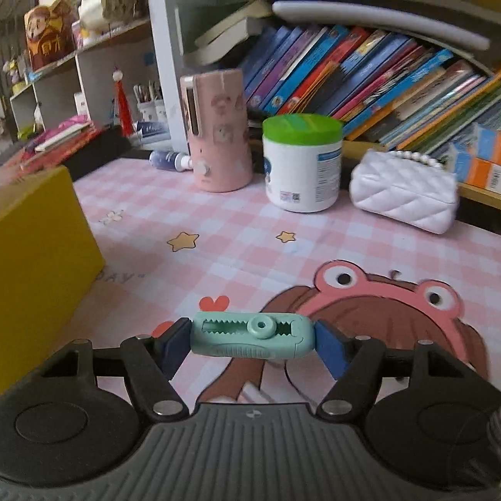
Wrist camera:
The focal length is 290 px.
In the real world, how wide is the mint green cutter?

2.0 centimeters

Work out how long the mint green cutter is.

5.5 centimeters

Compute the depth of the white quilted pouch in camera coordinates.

25.8 centimeters

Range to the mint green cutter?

12.1 centimeters

